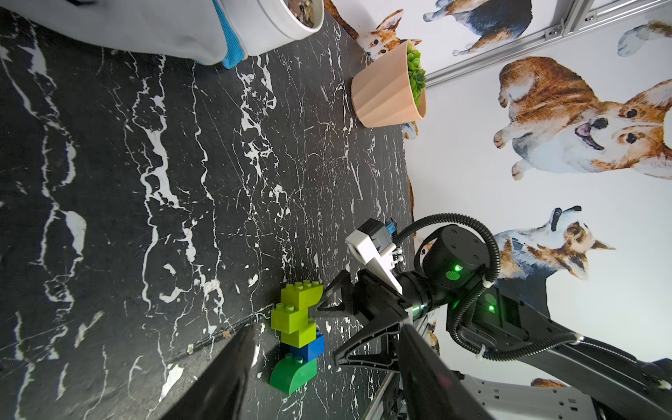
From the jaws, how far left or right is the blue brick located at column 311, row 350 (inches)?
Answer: left: 0.8
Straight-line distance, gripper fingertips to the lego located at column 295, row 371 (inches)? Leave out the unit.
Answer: 8.3
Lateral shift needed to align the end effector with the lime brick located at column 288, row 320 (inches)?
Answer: left: 1.7
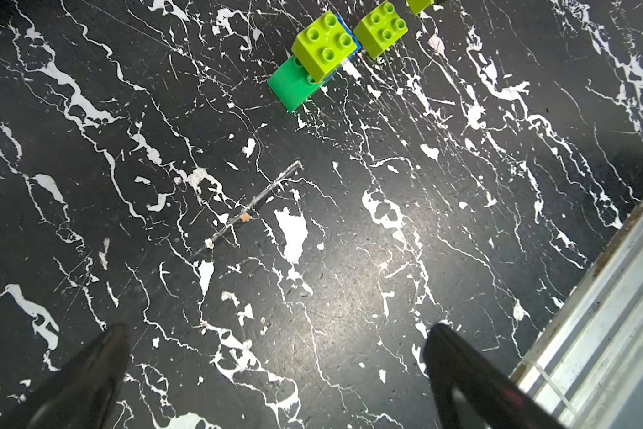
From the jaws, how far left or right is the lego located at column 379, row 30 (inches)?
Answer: right: 3.0
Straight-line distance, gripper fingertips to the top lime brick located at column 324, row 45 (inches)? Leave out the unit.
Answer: 6.8
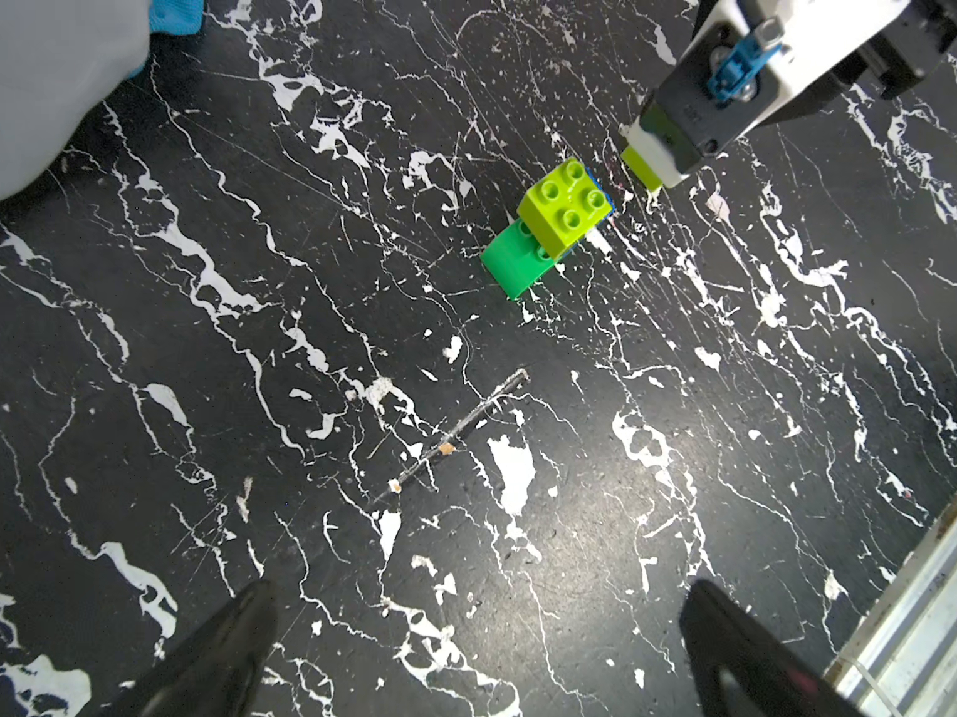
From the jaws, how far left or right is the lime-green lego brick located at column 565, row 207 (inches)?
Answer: right: 1.5
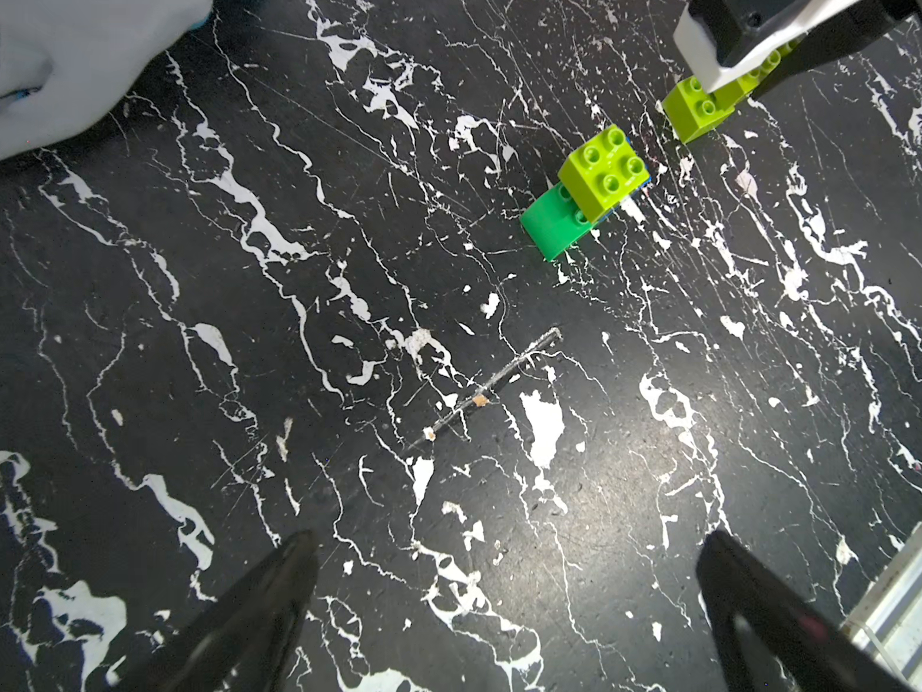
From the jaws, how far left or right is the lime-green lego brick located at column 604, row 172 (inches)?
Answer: right: 1.8
